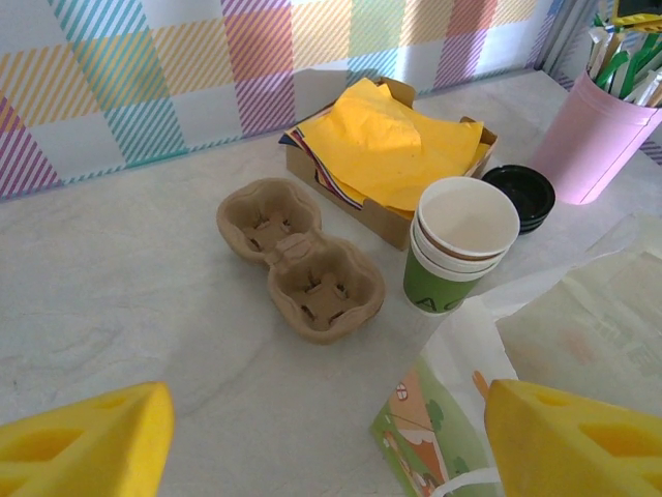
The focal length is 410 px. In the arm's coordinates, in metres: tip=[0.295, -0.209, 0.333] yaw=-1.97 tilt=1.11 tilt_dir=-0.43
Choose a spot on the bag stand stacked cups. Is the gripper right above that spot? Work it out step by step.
Bag stand stacked cups: pixel (460, 233)
Going straight down, the gripper lands: below the picture
Offset right in the picture ≈ 0.125 m
Offset up in the picture ≈ 0.194 m
Picture right, in the arm's axes = (cos(yaw), sin(yaw)) = (cos(-1.97), sin(-1.97)) = (-0.389, -0.921)
Picture up, in the arm's axes = (-sin(yaw), cos(yaw)) = (0.921, -0.389)
Move = offset right × picture right + offset up × picture up = 0.125 × (-0.389, -0.921) + 0.194 × (0.921, -0.389) = (0.130, -0.191) m
Target = tip + move = (0.295, -0.209) + (0.130, -0.191) = (0.425, -0.400) m
Length of the move = √(0.130² + (-0.191)²) = 0.231 m
Lined up (within 0.02 m)? 0.231 ≥ 0.02, so no
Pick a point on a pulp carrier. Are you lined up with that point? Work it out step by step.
Pulp carrier: pixel (301, 260)
Going straight down, the gripper lands: below the picture
Offset right in the picture ≈ -0.011 m
Offset up in the picture ≈ 0.223 m
Picture right, in the arm's axes = (cos(yaw), sin(yaw)) = (cos(-1.97), sin(-1.97)) = (-0.389, -0.921)
Picture up, in the arm's axes = (-sin(yaw), cos(yaw)) = (0.921, -0.389)
Move = offset right × picture right + offset up × picture up = -0.011 × (-0.389, -0.921) + 0.223 × (0.921, -0.389) = (0.210, -0.077) m
Target = tip + move = (0.295, -0.209) + (0.210, -0.077) = (0.505, -0.286) m
Length of the move = √(0.210² + (-0.077)²) = 0.224 m
Lined up (within 0.02 m)? 0.224 ≥ 0.02, so no
